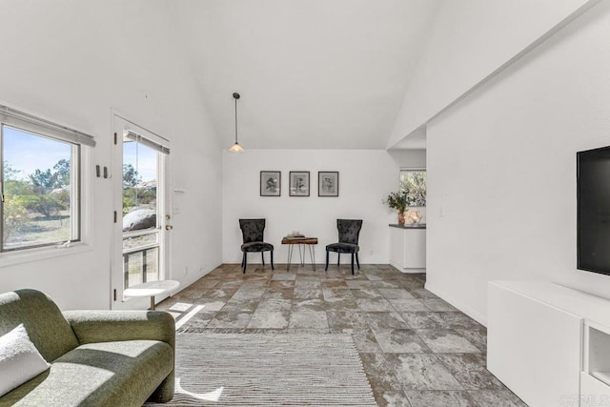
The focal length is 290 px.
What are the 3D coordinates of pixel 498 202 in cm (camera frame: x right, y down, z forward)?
(178, -1, 268)

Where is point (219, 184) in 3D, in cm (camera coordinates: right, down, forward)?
(-175, -39, 598)

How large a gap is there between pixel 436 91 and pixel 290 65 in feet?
6.96

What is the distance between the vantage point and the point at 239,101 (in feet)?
16.4

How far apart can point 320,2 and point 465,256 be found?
3507 mm

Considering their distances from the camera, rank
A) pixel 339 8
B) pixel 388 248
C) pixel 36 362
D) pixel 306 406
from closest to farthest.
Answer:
pixel 36 362, pixel 306 406, pixel 339 8, pixel 388 248

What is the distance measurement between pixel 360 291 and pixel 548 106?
9.72ft

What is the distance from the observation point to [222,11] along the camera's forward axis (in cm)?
374

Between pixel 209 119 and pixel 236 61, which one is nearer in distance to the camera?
pixel 236 61

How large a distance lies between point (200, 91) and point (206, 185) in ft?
5.18

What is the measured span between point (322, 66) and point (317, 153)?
2043 mm

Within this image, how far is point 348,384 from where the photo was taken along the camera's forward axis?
1943mm

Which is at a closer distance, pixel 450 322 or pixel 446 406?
pixel 446 406

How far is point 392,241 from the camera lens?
591 cm

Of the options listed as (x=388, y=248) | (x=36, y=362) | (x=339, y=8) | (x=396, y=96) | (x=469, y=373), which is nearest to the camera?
(x=36, y=362)

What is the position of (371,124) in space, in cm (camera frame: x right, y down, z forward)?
(124, -148, 543)

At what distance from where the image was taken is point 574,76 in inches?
76.3

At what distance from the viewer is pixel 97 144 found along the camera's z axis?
259cm

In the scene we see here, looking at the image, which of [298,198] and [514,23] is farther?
[298,198]

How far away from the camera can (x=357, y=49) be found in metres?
4.12

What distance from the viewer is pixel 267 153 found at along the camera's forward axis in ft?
20.2

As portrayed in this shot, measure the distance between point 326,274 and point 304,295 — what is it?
1.27m

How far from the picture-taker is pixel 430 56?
150 inches
